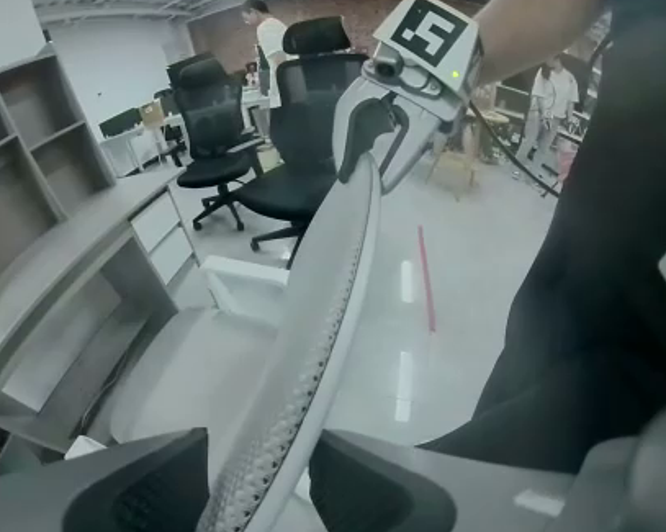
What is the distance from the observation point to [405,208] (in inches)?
81.05

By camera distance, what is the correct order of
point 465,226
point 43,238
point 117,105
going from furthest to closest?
point 117,105 > point 465,226 > point 43,238

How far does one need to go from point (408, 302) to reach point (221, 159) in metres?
1.611

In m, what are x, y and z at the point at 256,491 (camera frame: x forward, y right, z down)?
(0.058, -0.021, 0.075)

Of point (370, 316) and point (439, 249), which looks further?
point (439, 249)

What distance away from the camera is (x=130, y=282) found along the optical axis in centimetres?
74.3

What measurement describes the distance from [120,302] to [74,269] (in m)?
0.545

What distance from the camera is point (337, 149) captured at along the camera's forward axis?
278mm

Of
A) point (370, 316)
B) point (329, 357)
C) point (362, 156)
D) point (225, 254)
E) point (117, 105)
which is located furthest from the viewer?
point (117, 105)

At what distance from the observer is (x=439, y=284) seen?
1426 mm

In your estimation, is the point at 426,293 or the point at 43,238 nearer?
the point at 43,238

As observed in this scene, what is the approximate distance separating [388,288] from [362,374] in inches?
20.68

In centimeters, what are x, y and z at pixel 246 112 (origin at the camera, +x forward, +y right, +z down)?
(245.6, -83.3, -172.3)

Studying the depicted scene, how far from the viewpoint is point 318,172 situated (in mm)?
1359

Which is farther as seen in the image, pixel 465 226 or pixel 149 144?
pixel 149 144

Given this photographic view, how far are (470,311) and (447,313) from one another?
0.464 ft

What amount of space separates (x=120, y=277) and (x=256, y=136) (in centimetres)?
122.2

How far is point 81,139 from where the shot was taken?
598 mm

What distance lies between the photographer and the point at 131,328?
75.4cm

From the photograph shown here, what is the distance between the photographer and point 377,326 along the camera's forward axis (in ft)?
3.852

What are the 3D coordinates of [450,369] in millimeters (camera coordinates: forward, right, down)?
(1034, 536, 423)

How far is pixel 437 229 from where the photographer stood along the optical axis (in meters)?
1.847

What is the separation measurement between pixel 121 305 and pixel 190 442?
43.80 inches
